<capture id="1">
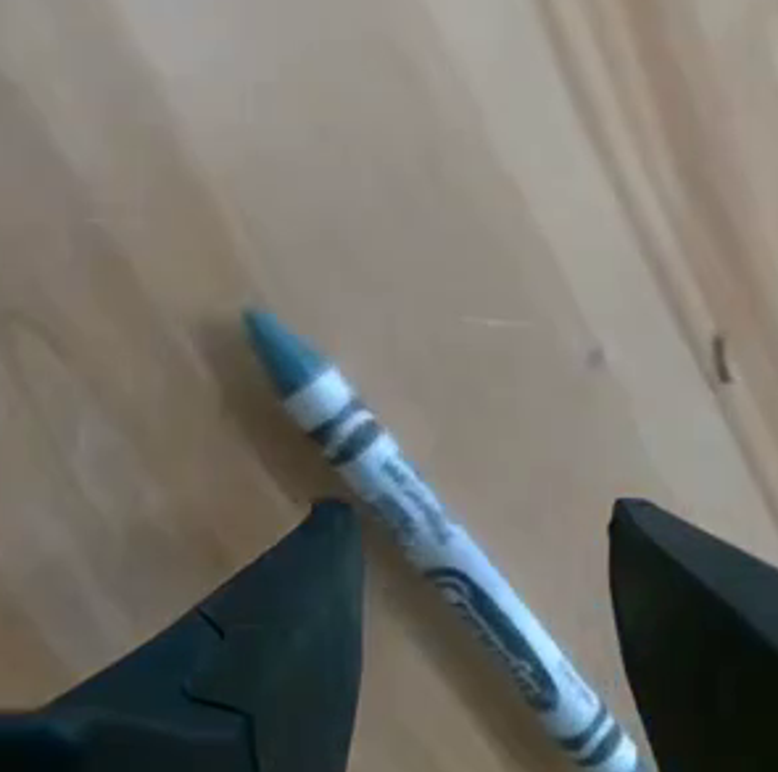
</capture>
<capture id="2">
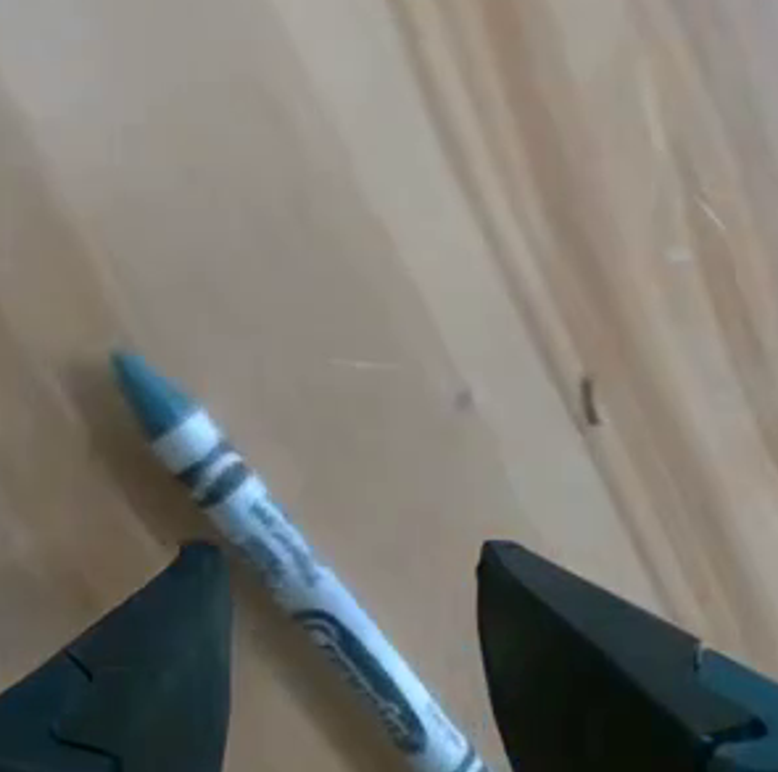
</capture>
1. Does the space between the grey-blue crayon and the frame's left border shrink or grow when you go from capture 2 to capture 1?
Grow.
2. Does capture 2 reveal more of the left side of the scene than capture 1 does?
No.
